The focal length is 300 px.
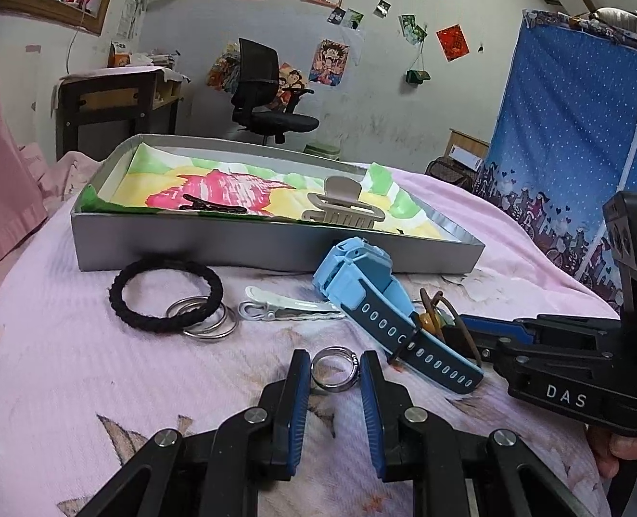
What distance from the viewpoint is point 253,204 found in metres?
0.270

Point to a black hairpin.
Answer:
(213, 207)

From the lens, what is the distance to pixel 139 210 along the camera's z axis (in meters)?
0.126

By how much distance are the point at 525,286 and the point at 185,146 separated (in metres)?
0.541

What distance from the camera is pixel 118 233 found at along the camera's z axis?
0.411 ft

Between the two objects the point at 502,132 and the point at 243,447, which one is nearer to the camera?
the point at 243,447

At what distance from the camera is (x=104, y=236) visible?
0.122m

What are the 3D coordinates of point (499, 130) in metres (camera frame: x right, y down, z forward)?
(0.936, -0.704, 1.249)

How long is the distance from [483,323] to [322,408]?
13.1 cm

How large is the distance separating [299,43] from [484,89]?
1.940m

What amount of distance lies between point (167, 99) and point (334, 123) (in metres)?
1.376

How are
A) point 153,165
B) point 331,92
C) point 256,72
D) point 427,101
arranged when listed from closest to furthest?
point 153,165, point 256,72, point 331,92, point 427,101

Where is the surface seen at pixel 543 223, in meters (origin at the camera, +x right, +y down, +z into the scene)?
(1.008, -0.185, 1.050)

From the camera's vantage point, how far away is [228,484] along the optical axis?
0.048 metres

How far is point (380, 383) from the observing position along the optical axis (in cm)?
9.2

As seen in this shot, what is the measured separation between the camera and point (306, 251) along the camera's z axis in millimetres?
181

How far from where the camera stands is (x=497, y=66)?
2.221 metres

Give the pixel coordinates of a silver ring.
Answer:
(334, 383)

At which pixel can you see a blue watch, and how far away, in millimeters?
[363,277], 149 millimeters

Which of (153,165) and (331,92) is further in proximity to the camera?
(331,92)

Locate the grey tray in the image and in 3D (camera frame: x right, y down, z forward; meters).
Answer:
(267, 250), at (-0.030, -0.005, 0.170)

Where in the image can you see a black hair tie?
(166, 263)

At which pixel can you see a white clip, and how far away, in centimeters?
(286, 308), 14.1 centimeters
